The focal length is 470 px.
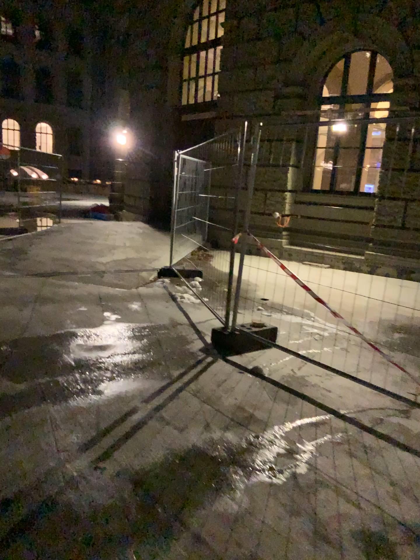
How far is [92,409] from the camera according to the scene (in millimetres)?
2832

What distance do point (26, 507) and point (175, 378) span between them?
1.58 metres

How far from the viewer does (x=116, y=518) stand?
1945 mm

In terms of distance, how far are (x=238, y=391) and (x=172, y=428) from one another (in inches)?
29.0

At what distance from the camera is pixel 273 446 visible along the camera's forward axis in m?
2.60

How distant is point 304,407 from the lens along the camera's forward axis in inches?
124

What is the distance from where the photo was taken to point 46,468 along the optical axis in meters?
2.22

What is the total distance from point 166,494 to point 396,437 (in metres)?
1.50

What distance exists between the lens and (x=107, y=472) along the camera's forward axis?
2.23 m

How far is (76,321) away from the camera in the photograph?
4.53m

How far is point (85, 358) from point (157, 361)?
563 mm

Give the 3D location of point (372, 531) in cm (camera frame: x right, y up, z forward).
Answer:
(69, -110, 199)

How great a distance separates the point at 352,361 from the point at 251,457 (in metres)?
1.95

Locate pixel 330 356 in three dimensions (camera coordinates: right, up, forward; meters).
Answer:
(1.08, -0.74, 4.14)

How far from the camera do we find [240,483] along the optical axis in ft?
7.36

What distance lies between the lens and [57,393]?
9.84 ft

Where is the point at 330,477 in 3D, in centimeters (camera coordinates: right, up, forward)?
(61, -103, 235)
